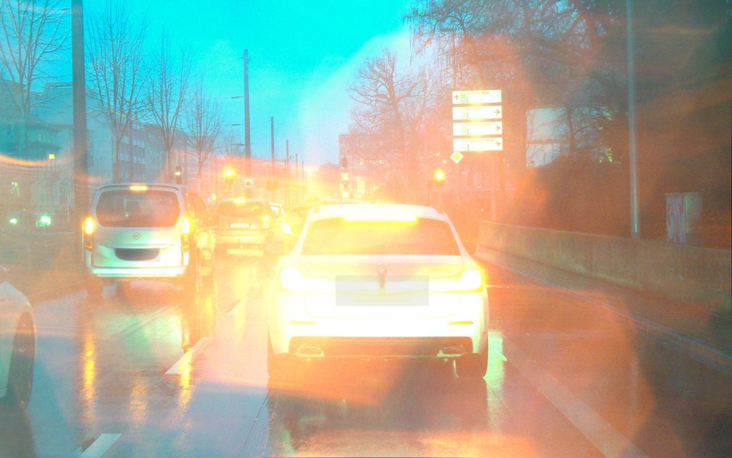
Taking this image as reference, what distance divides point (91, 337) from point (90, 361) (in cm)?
37

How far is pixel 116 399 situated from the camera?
66.0ft

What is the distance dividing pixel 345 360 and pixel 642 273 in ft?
36.1

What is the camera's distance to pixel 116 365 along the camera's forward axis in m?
20.2

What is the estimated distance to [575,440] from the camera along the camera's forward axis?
9879 mm

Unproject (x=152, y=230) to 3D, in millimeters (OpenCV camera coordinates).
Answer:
(-3278, 97, 20300)

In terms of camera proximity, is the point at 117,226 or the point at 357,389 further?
the point at 117,226

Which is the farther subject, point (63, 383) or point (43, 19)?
point (43, 19)

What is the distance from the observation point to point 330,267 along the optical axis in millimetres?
10074

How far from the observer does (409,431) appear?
992 cm

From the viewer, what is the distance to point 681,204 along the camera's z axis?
72.4 ft

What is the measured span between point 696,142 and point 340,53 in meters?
27.9

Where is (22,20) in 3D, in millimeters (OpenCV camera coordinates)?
(-6465, -3845, 24774)

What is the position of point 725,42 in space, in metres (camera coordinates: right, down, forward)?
(4.90, -2.44, 17.69)

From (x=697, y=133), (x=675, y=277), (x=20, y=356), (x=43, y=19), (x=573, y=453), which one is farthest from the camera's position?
(x=43, y=19)

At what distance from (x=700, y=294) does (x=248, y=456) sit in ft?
29.1

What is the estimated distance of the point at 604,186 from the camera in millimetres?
29852

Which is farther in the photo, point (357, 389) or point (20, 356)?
point (357, 389)

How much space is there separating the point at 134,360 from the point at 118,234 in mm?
1945

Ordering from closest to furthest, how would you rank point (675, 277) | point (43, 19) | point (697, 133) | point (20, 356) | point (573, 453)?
point (20, 356)
point (573, 453)
point (675, 277)
point (697, 133)
point (43, 19)

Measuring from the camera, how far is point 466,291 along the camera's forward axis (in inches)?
396

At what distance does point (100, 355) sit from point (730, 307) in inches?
385

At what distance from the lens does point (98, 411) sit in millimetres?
20124
